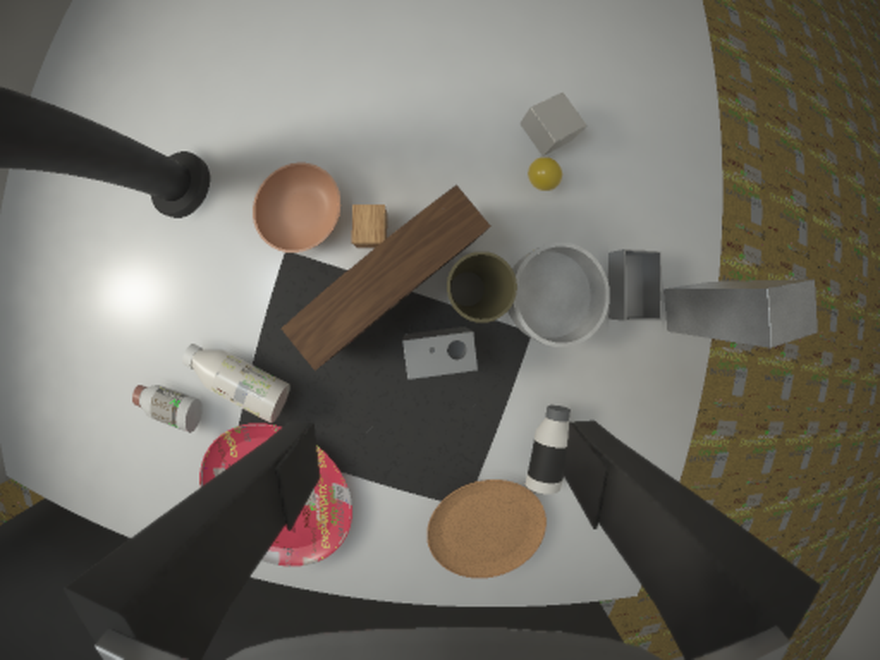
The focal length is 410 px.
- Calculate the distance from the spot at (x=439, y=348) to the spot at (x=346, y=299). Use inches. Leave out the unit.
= 4.2
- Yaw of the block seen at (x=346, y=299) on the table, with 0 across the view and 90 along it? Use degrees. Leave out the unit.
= 39
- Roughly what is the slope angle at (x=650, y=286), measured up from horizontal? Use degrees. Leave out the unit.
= 87
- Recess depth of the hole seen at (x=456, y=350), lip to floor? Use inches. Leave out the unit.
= 0.9
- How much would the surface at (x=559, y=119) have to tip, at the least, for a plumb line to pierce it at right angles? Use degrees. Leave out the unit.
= 0
